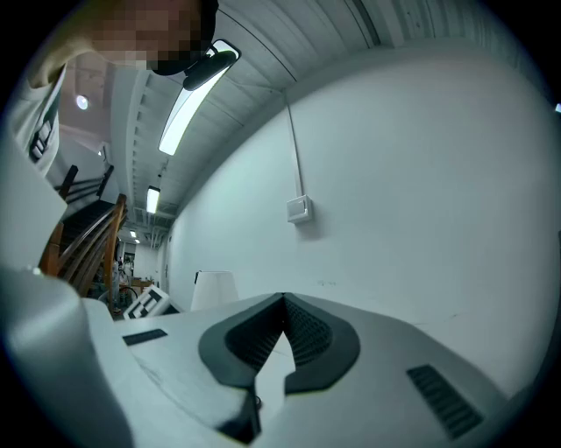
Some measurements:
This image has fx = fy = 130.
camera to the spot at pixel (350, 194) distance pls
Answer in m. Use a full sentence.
Relative to the camera, the spot at pixel (350, 194) sits at a depth of 0.407 m.
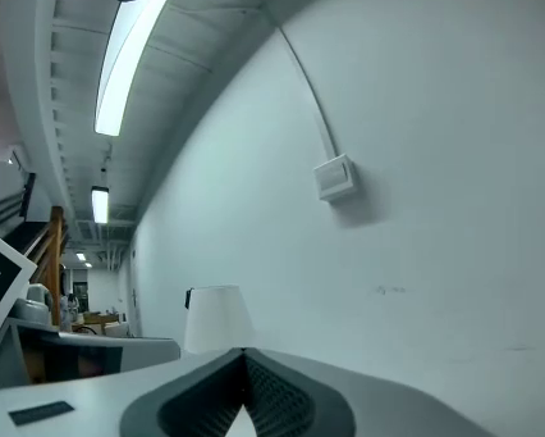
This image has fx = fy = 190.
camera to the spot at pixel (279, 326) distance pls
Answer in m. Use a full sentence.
Relative to the camera, the spot at pixel (279, 326) sits at a depth of 0.544 m.
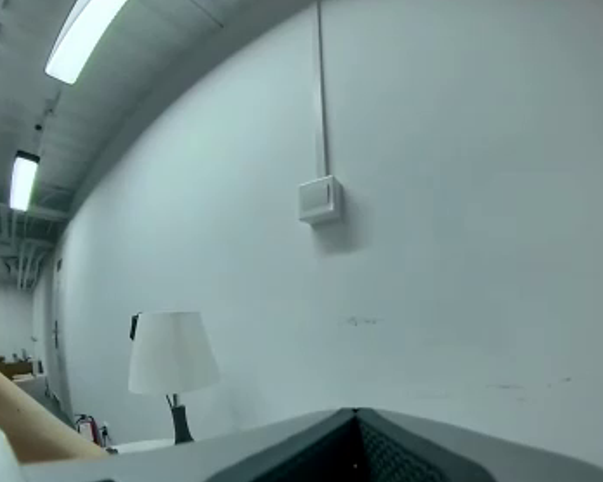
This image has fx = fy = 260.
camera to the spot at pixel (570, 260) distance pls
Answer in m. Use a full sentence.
Relative to the camera, the spot at pixel (570, 260) sits at a depth of 0.294 m.
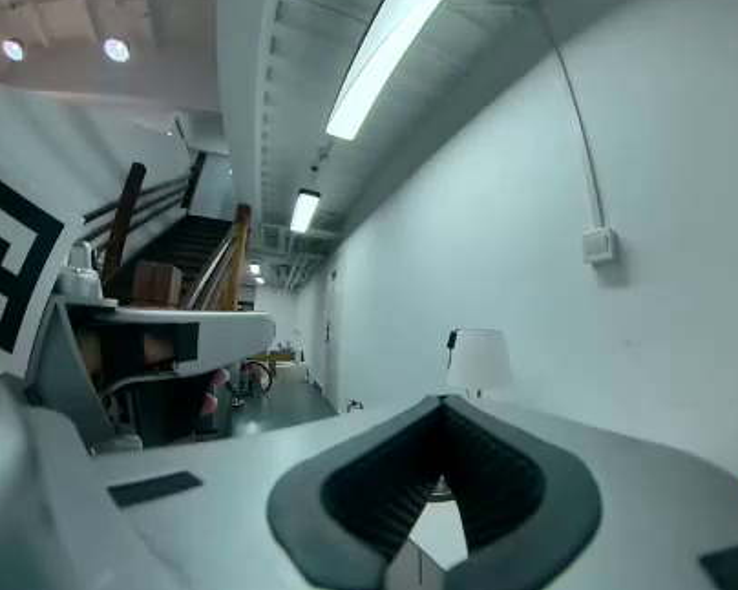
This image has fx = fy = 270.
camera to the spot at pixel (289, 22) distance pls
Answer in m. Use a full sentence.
Relative to the camera, the spot at pixel (289, 22) sits at a depth of 1.088 m.
